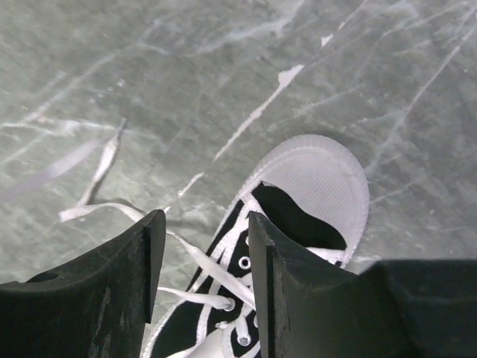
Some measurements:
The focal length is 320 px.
What is the projected distance from the fingertips to the sneaker @ 322,179 along the approach direction?
5.6 cm.
State whether the sneaker @ 322,179 appears left or right of the gripper.
Right.
